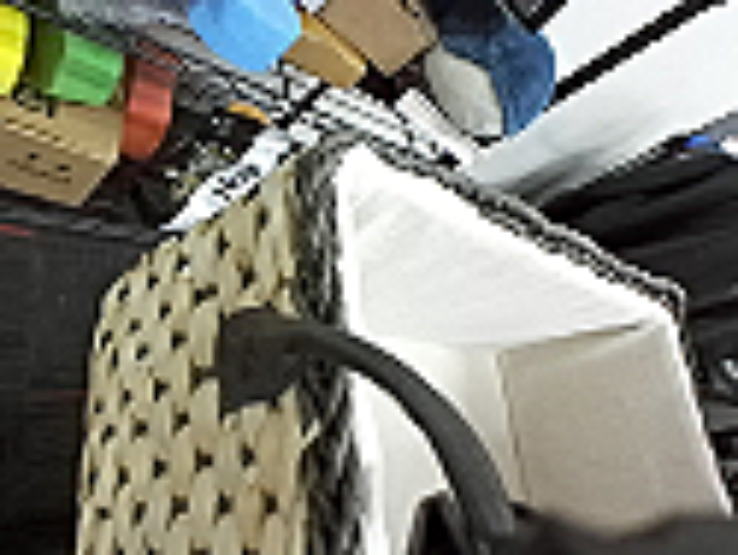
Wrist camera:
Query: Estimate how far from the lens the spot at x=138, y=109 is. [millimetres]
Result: 850 mm
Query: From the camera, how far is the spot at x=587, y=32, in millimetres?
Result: 1229 mm
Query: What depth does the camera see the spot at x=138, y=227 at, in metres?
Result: 0.88 m
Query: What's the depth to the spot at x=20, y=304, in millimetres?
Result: 897 mm
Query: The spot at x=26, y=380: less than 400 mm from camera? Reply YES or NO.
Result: NO
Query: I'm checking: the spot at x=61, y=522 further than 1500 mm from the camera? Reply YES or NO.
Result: NO
